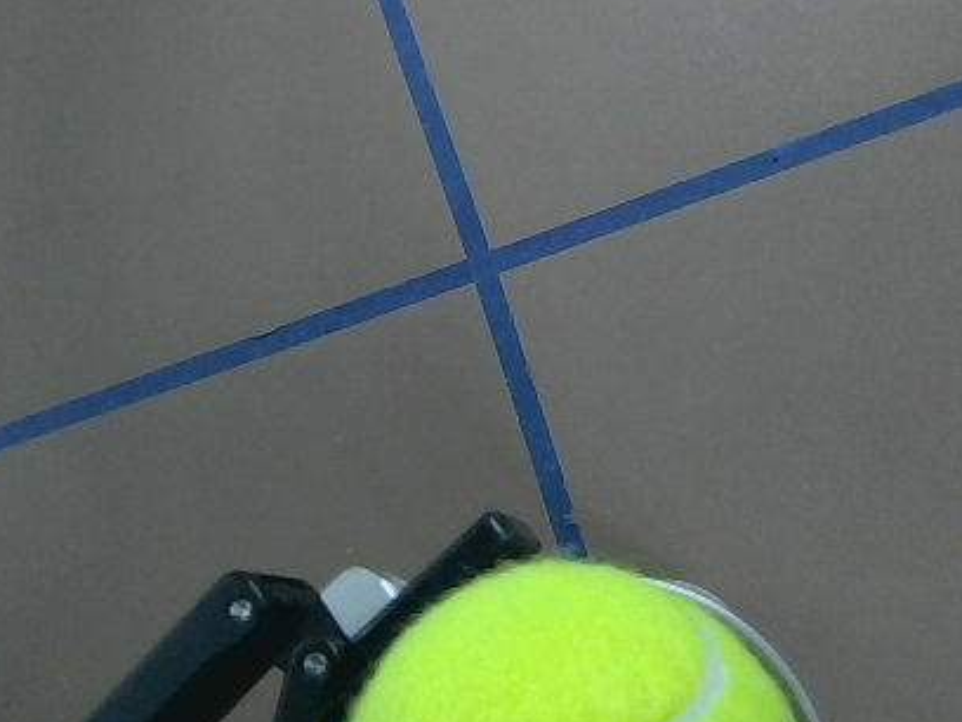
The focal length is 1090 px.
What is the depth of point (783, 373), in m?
0.403
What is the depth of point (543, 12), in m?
0.453
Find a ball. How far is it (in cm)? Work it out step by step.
Position in the image: (562, 697)
Opposite edges: (361, 693), (783, 693)
Span in the image = 783 - 361 = 422 px
Physical span ~ 6.8 cm
Distance from the camera = focal length * physical span / span in the image = 1090 * 6.8 / 422 = 17.6 cm
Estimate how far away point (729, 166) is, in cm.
42.3
